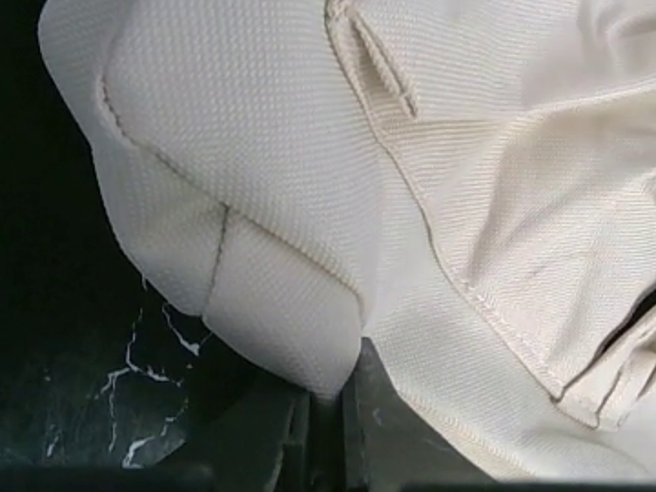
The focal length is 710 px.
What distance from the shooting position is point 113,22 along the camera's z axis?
0.370ft

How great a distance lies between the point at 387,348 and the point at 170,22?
0.089m

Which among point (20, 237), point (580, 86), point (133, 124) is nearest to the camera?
point (133, 124)

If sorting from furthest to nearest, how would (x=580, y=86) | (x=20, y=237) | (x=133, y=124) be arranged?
(x=580, y=86)
(x=20, y=237)
(x=133, y=124)

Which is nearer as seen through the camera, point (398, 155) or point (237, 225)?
point (237, 225)

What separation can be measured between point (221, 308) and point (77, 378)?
0.153 ft

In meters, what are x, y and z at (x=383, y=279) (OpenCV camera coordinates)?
(0.013, 0.008, 0.161)

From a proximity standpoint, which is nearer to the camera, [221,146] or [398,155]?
[221,146]

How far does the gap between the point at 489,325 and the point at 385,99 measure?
70 millimetres

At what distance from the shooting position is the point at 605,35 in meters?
0.179

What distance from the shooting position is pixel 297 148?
12.6cm

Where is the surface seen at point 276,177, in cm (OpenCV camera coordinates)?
(-0.9, -1.2, 12.4)

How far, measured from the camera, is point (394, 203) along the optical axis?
159 millimetres

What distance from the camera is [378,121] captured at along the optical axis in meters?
0.148

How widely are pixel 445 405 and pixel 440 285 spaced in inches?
1.22

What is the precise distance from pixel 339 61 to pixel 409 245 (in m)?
0.048

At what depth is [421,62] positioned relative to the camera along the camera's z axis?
5.73 inches

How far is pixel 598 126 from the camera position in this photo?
0.605 feet

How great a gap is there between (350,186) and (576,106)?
0.246 ft

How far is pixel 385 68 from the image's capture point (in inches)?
5.57

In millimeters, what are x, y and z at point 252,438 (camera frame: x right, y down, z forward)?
(-9, 24, 88)

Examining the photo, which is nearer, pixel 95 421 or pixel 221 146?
pixel 221 146

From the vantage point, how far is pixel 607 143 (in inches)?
7.29
